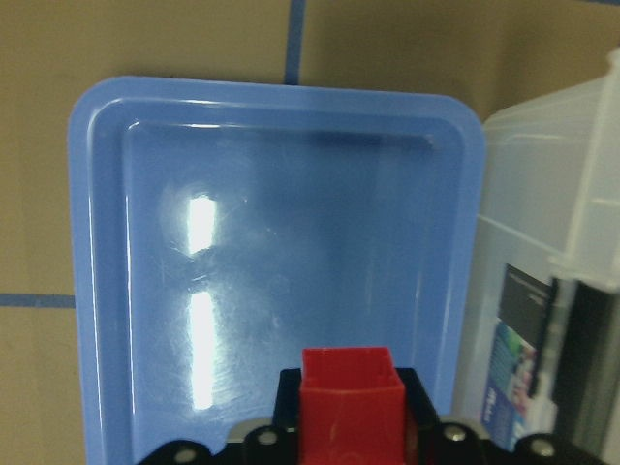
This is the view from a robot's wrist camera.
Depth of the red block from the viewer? 12.4 cm
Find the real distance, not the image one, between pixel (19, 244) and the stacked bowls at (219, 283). Not in view
